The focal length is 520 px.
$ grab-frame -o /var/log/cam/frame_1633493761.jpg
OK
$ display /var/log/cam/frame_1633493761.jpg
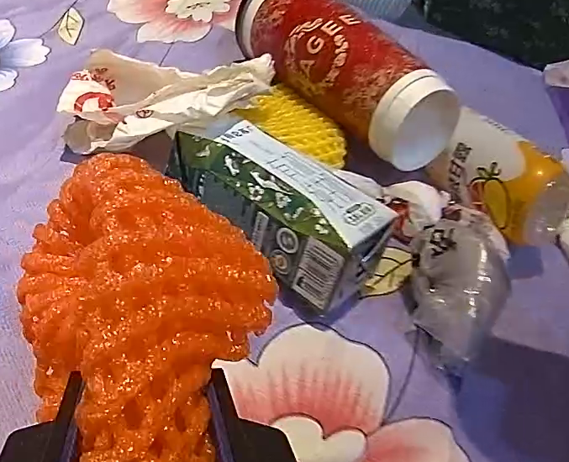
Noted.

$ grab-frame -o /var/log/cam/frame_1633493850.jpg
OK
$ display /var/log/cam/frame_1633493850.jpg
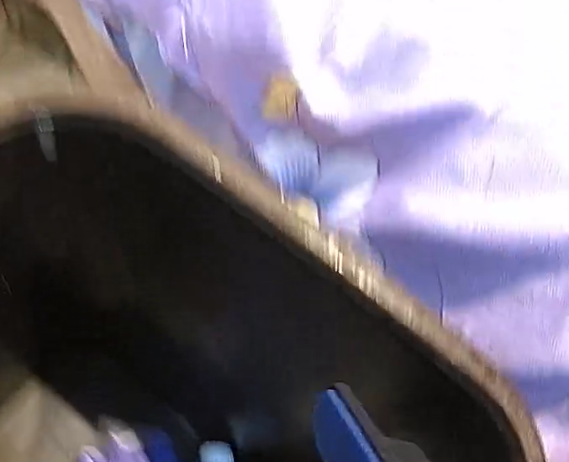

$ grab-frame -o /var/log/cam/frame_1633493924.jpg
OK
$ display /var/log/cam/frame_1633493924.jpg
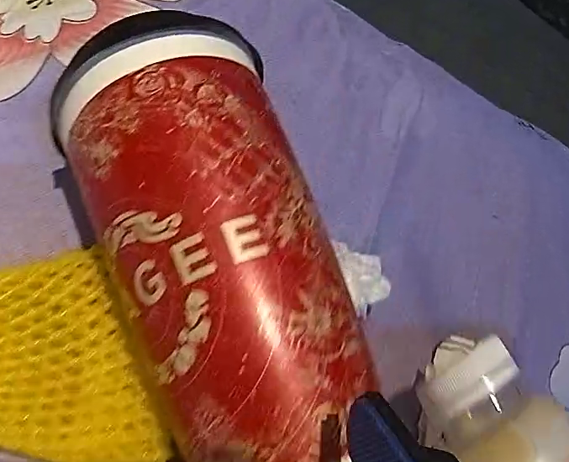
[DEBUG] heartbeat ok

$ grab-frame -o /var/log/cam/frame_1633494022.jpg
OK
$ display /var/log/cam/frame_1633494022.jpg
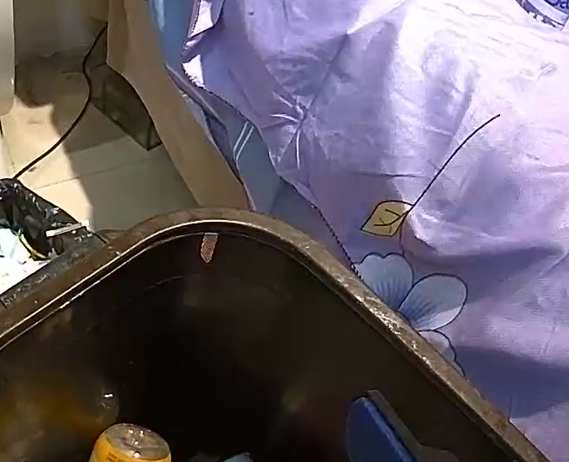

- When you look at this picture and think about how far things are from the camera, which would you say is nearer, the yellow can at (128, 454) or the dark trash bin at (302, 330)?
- The dark trash bin is the nearer one.
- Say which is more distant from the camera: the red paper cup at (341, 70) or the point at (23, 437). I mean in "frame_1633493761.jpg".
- That's the red paper cup at (341, 70).
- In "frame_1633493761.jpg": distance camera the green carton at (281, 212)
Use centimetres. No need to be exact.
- About 23 centimetres.
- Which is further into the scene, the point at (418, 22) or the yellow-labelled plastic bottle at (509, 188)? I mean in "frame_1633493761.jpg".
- I'd go with the point at (418, 22).
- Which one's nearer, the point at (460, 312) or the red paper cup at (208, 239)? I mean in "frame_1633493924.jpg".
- The red paper cup at (208, 239) is nearer the lens.
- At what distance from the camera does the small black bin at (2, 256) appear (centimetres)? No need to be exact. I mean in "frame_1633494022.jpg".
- It's about 59 centimetres away.
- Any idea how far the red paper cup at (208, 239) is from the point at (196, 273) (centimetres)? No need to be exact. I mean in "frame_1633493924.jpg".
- 1 centimetre
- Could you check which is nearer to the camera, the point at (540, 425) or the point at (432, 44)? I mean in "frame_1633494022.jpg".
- I'd say the point at (540, 425).
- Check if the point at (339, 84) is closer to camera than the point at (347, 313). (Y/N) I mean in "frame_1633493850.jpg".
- N
